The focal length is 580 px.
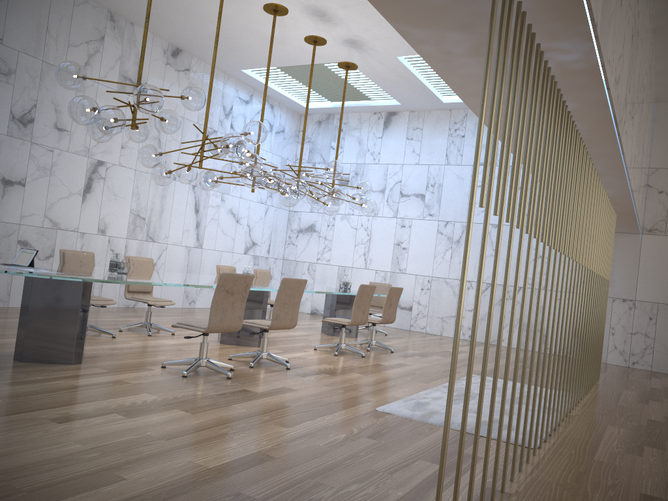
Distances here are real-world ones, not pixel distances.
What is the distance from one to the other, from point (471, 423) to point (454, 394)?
1.12m

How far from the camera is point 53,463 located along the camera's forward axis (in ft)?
9.54

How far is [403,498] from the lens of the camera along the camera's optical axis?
118 inches

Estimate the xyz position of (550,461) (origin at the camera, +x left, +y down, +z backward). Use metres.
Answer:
(-1.50, 1.46, -4.01)

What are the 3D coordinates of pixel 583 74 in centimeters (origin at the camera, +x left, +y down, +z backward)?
(-152, -107, -353)

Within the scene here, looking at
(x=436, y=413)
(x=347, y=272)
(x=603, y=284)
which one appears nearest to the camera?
(x=436, y=413)

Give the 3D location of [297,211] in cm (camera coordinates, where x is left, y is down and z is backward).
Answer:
(93, -100, -1467)

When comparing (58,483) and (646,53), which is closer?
(58,483)

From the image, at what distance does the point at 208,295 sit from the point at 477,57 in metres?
9.89

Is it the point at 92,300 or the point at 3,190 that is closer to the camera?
the point at 92,300

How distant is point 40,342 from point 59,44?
5783 millimetres

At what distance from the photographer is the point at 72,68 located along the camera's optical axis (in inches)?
221

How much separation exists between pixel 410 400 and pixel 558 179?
249 centimetres

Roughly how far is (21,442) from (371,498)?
1.91 meters

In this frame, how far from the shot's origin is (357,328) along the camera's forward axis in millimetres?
10150

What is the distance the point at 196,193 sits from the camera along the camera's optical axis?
1185cm

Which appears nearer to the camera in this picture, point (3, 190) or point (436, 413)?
point (436, 413)

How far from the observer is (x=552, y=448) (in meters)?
4.35

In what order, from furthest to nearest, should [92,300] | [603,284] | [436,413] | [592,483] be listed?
[603,284] > [92,300] > [436,413] > [592,483]

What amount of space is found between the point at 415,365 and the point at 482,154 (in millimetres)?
6307

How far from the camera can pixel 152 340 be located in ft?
23.6

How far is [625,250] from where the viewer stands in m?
10.9

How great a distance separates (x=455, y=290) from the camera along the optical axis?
40.9 ft
